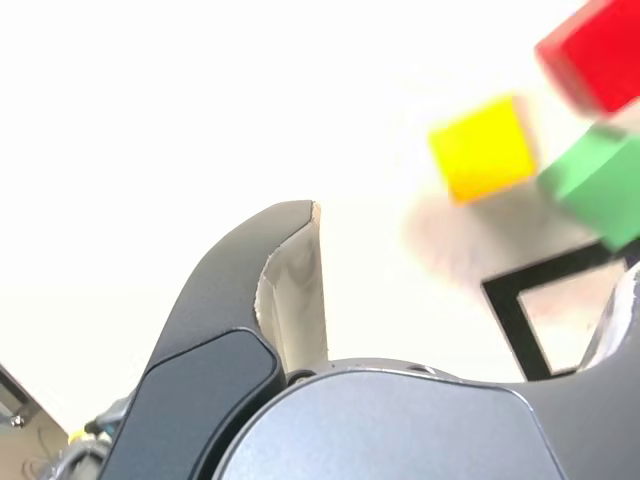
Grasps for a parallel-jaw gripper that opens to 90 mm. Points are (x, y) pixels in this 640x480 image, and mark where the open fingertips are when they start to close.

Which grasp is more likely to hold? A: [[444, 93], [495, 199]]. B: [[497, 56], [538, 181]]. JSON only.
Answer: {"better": "A", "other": "blocked"}

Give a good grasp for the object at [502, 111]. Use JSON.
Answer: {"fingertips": [[419, 169], [537, 119]]}

